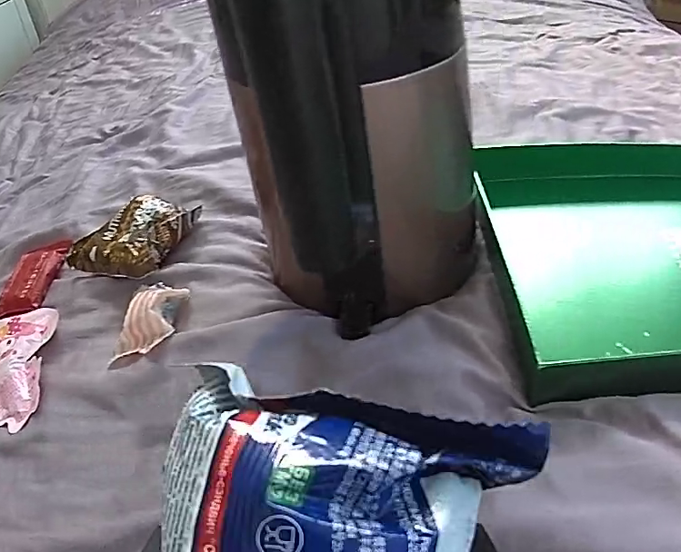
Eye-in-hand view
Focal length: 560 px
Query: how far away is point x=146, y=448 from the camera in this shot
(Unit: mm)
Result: 286 millimetres.
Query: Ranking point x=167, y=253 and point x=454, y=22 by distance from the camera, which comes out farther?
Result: My answer is point x=167, y=253.
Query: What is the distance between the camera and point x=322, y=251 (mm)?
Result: That's 245 millimetres.
